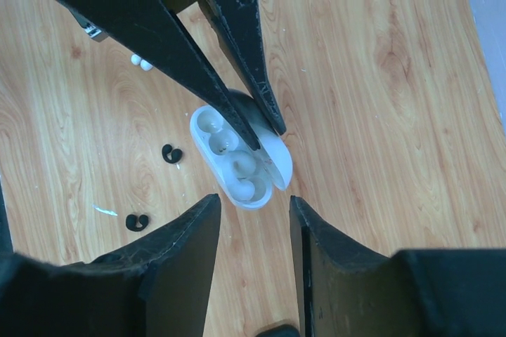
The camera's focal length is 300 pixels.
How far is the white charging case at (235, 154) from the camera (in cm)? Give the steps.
Real size ≈ 4.1 cm
Edge pixels: (211, 169), (273, 131)
Size in pixels = √((273 − 211)² + (169 − 131)²) = 73 px
Distance from the camera = focal length × real size ÷ size in pixels = 300 × 4.1 ÷ 73 = 16.8 cm
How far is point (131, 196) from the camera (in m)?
0.387
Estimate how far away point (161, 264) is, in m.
0.071
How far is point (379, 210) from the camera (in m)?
0.429
